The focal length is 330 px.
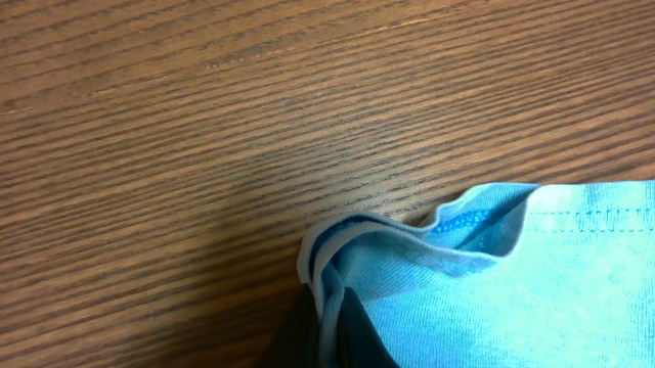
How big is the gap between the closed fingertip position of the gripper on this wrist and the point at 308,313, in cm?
2.1

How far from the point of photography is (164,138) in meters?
0.114

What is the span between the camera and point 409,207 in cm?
11.0

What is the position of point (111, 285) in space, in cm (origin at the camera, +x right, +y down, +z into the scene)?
(-6.8, 3.2, 10.3)

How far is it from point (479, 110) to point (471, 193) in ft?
0.108

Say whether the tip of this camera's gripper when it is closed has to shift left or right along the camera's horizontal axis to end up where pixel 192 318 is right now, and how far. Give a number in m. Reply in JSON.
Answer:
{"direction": "left", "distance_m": 0.041}

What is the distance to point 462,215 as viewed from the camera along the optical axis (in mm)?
106

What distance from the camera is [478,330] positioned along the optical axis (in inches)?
3.98

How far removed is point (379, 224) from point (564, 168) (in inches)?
2.76

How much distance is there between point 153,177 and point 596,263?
0.146 meters

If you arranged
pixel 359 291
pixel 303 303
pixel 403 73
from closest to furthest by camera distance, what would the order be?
pixel 303 303 → pixel 359 291 → pixel 403 73

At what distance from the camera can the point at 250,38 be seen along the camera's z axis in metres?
0.123

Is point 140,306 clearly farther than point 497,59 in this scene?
No

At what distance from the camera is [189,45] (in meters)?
0.122

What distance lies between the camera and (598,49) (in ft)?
0.412

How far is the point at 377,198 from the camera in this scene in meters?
0.111

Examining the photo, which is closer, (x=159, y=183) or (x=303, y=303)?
(x=303, y=303)

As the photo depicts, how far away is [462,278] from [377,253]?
2.7 centimetres

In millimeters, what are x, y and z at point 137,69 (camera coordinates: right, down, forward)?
(-69, -42, 119)

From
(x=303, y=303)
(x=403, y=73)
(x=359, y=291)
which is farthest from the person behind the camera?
(x=403, y=73)

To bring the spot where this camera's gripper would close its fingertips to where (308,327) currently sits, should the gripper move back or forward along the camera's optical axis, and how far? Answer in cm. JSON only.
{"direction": "back", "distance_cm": 2.6}

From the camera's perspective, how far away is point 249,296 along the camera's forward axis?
10.3 cm

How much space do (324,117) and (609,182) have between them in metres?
0.096

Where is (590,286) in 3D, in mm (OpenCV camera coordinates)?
(82, 32, 103)

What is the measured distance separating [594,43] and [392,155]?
92 millimetres

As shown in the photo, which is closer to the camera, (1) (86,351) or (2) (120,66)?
(1) (86,351)

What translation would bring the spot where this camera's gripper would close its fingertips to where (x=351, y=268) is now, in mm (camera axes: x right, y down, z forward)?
(8, -8, 5)
